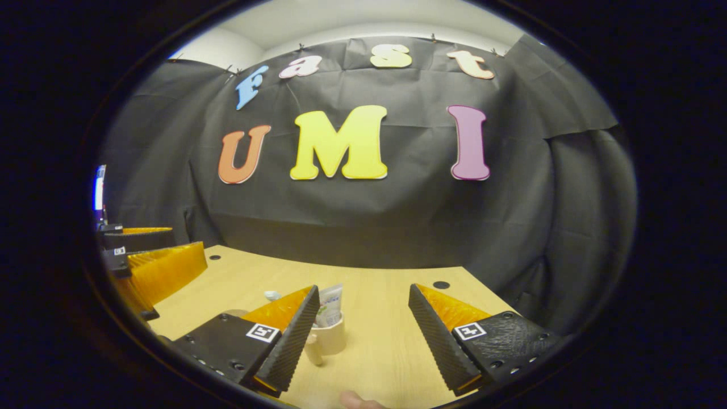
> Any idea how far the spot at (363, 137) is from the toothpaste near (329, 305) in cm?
approximately 57.5 centimeters
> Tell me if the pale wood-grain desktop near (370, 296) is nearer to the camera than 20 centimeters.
no
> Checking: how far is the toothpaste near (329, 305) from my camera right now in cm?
approximately 19.7 centimeters
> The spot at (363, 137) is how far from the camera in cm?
approximately 58.8 centimeters
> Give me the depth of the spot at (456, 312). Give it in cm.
approximately 8.9 centimeters
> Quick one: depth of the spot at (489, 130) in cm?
approximately 47.2 centimeters
